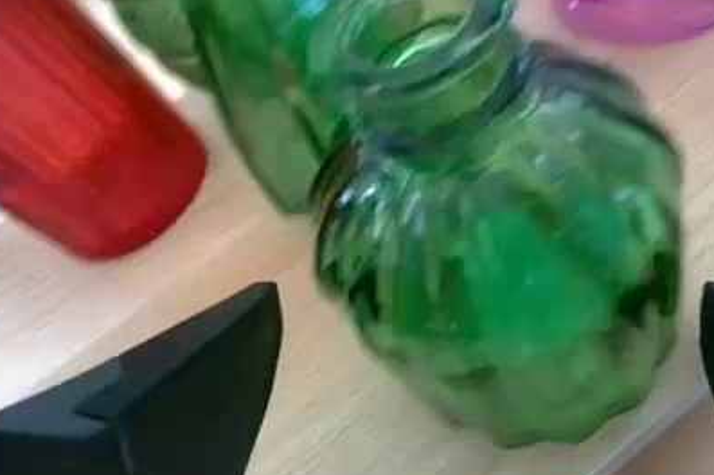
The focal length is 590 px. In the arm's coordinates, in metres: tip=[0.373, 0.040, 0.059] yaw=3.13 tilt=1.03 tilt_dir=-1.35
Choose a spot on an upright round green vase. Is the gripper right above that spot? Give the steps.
Upright round green vase: at (488, 238)
Going straight down, the gripper lands at: (488, 317)
Offset right in the image: about 0.008 m
Offset up in the image: about 0.000 m
Image right, in the arm's axes = (cos(yaw), sin(yaw)) = (cos(3.13), sin(3.13)) = (-1.000, 0.012)
Image up, in the arm's axes = (-sin(yaw), cos(yaw)) = (-0.012, -1.000)
Move = offset right * image right + offset up * image up = 0.008 * (-1.000, 0.012) + 0.000 * (-0.012, -1.000) = (-0.008, 0.000) m
Target = tip + move = (0.373, 0.040) + (-0.008, 0.000) = (0.365, 0.040) m
Length of the move = sqrt((-0.008)^2 + 0.000^2) = 0.008 m
Lined up (within 0.02 m)? 0.008 < 0.02, so yes
